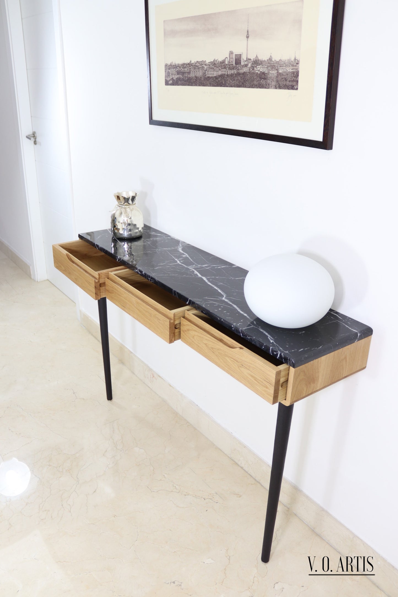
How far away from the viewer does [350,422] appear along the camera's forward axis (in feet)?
4.82

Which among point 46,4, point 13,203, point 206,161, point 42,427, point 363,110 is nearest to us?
point 363,110

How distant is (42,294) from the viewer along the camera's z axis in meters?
3.49

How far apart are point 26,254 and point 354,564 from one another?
3.20m

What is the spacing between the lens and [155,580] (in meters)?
1.50

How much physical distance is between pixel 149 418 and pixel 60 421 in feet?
1.33

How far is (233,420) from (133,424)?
499 mm

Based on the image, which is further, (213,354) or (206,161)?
(206,161)

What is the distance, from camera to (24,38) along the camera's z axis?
3.12 metres

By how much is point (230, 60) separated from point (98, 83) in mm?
993

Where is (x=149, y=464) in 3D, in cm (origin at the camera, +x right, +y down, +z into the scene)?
(-20, 68, 195)

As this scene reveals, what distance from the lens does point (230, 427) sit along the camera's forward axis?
198 centimetres

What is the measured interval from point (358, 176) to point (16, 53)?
281 centimetres

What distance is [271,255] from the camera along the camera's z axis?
157 cm

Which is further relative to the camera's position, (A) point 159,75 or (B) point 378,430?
(A) point 159,75

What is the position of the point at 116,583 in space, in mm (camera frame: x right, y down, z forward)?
(-259, 889, 1489)

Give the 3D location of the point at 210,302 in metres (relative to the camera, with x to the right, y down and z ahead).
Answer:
(0.03, 0.01, 1.45)

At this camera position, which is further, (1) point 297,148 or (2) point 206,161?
(2) point 206,161

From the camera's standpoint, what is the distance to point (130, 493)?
1.82 metres

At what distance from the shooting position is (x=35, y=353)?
2.73 metres

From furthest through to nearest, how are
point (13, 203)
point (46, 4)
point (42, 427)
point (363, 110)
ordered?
point (13, 203) → point (46, 4) → point (42, 427) → point (363, 110)

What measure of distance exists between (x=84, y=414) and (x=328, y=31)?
182cm

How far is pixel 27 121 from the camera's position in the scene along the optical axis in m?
3.31
